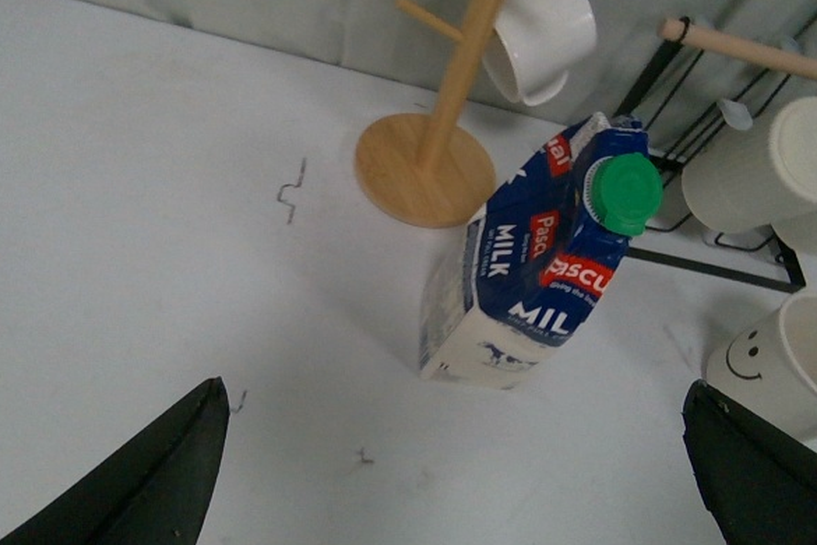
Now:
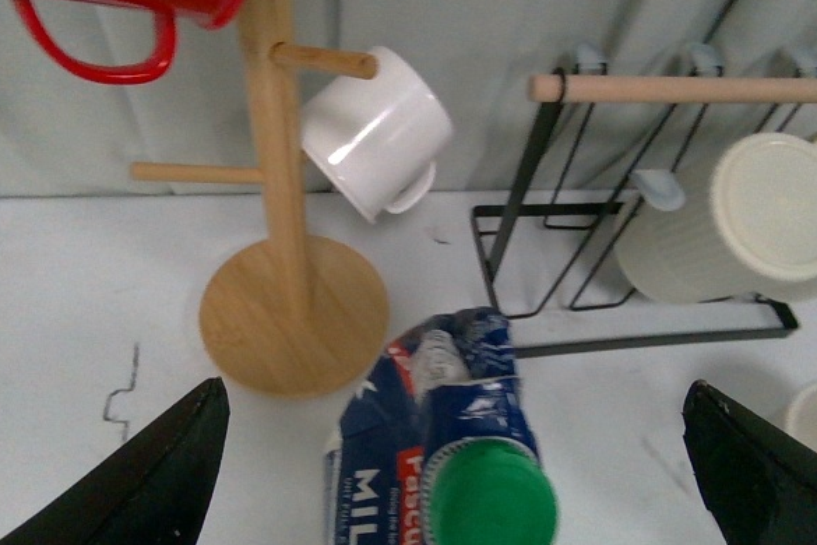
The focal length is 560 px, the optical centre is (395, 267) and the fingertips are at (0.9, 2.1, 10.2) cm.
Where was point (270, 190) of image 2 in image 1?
[462, 51]
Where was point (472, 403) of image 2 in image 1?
[622, 138]
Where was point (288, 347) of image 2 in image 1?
[418, 188]
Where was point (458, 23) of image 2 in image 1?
out of view
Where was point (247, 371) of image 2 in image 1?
[387, 195]
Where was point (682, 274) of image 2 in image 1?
[730, 193]
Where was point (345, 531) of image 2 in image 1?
[488, 254]
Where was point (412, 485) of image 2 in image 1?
[541, 232]
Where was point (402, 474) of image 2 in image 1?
[534, 227]
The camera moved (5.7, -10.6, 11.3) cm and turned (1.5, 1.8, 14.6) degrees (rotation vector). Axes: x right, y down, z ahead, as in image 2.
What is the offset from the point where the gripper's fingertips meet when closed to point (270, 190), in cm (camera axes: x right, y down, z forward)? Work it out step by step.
In image 1: (462, 51)
Lens distortion: small
Without the rotation = (462, 51) rotated by (-1.5, -1.8, -14.6) degrees = (390, 60)
Disparity in y = 60 − 190 = -130 px
Pixels from centre = 60 − 267 = -207 px
Depth = (focal length × move down − pixels from centre × move ahead) ÷ disparity = (560 × (-10.6) − (-207) × 11.3) ÷ (-130) = (-5936 − (-2339.1)) ÷ (-130) = -3596.9 ÷ (-130) = 27.7 cm
Right of the camera = (x − centre x) × depth ÷ focal length = (270 − 395) × 27.7 ÷ 560 = -6.2 cm
Down from the camera = (y − centre y) × depth ÷ focal length = (190 − 267) × 27.7 ÷ 560 = -3.8 cm
Offset = (right, down, depth) − fingertips = (-6.2, -3.8, 27.7) − (0.9, 2.1, 10.2) = (-7.1, -5.9, 17.5) cm
Between the fingers? no
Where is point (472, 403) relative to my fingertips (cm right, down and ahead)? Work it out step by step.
In image 1: (622, 138)
Lens distortion: small
Without the rotation = (622, 138) rotated by (-1.5, -1.8, -14.6) degrees = (563, 105)
Disparity in y = 105 − 403 = -298 px
Pixels from centre = 105 − 267 = -162 px
Depth = (focal length × move down − pixels from centre × move ahead) ÷ disparity = (560 × (-10.6) − (-162) × 11.3) ÷ (-298) = (-5936 − (-1830.6)) ÷ (-298) = -4105.4 ÷ (-298) = 13.8 cm
Right of the camera = (x − centre x) × depth ÷ focal length = (472 − 395) × 13.8 ÷ 560 = 1.9 cm
Down from the camera = (y − centre y) × depth ÷ focal length = (403 − 267) × 13.8 ÷ 560 = 3.4 cm
Offset = (right, down, depth) − fingertips = (1.9, 3.4, 13.8) − (0.9, 2.1, 10.2) = (1.0, 1.3, 3.6) cm
Between the fingers? no
